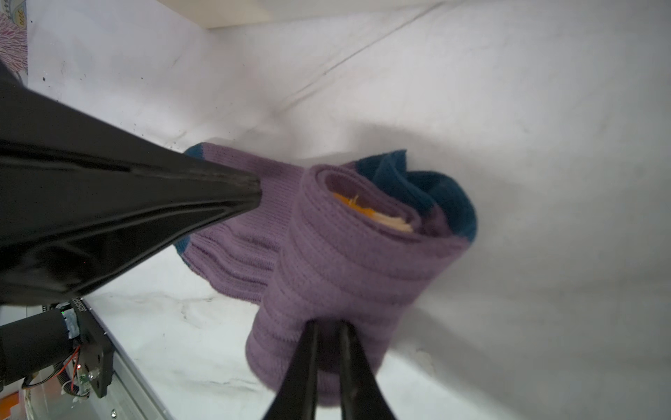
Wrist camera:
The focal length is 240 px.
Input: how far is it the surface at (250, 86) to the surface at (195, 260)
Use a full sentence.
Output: The surface at (250, 86) and the surface at (195, 260) are 0.111 m apart.
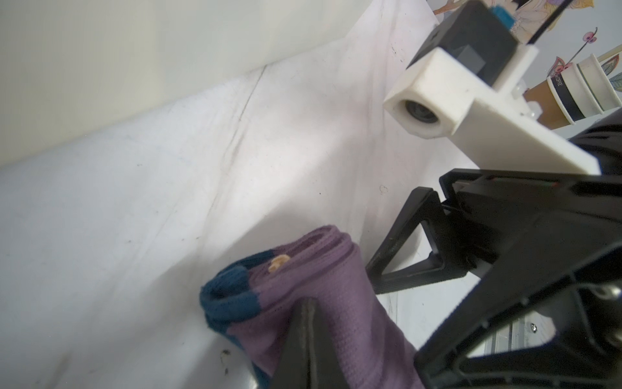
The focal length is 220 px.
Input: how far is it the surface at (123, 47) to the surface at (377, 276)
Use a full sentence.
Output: The surface at (123, 47) and the surface at (377, 276) are 0.169 m apart.
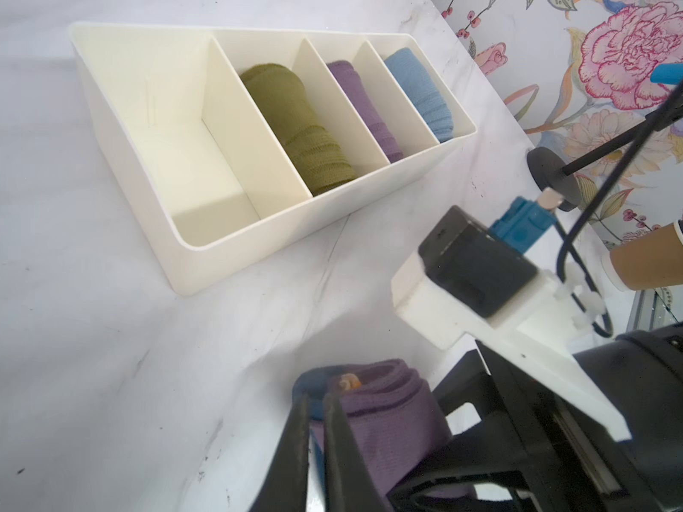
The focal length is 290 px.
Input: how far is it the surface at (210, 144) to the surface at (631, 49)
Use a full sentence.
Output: The surface at (210, 144) and the surface at (631, 49) are 0.675 m apart.
